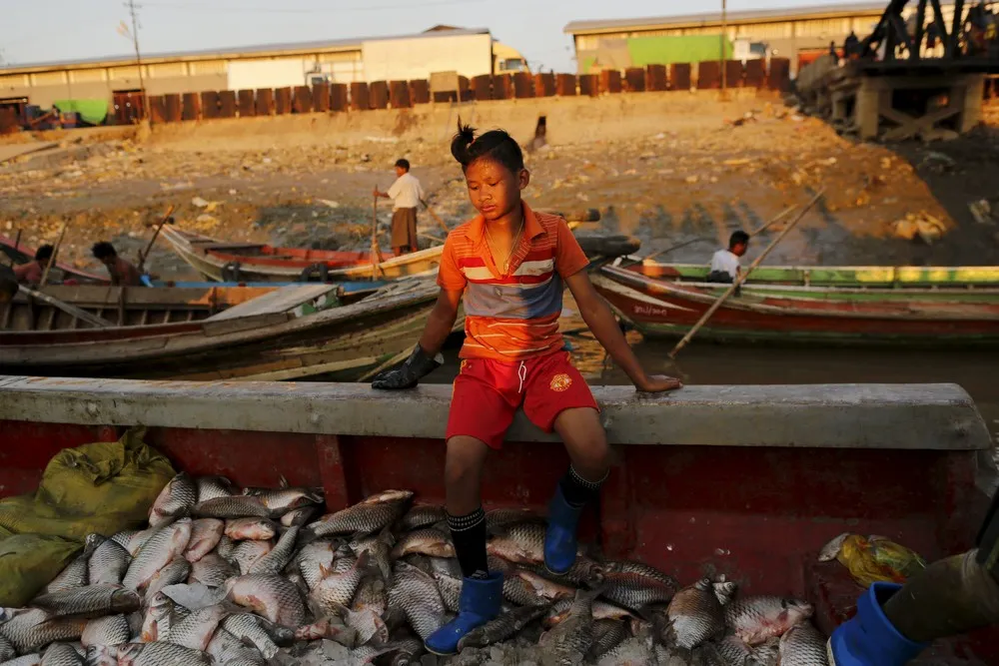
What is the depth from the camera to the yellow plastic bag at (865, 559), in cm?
267.8
